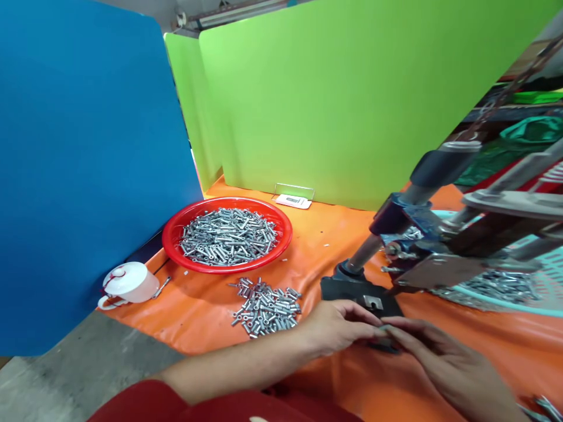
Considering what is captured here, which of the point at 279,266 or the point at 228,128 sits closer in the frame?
the point at 279,266

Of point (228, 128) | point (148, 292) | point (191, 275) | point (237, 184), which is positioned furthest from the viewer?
point (237, 184)

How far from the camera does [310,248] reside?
56.1 cm

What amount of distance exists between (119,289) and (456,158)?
58.7cm

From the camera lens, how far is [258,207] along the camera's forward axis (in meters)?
0.635

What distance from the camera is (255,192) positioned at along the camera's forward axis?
786 millimetres

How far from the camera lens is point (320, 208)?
730mm

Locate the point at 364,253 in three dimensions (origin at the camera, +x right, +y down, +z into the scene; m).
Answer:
(0.153, 0.109, 0.422)

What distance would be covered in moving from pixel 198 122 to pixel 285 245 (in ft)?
1.900

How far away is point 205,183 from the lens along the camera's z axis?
29.60 inches

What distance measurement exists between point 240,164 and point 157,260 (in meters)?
0.552

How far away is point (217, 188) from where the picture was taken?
788 mm

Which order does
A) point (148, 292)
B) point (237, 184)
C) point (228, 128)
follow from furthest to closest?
point (237, 184), point (228, 128), point (148, 292)

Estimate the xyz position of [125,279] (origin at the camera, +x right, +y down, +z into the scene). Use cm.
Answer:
(-31.7, 19.3, 30.6)

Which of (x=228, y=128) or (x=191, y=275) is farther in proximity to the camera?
(x=228, y=128)

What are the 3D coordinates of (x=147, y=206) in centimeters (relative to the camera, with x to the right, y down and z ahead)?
(-32.6, -1.6, 38.0)

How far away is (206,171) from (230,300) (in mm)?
624

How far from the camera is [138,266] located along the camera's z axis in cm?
33.4

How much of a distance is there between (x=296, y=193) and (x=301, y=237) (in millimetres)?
249

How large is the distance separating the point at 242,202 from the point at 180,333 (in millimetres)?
496

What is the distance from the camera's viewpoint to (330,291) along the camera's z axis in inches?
17.19

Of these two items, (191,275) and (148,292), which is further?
(191,275)

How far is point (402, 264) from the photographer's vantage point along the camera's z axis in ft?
0.929
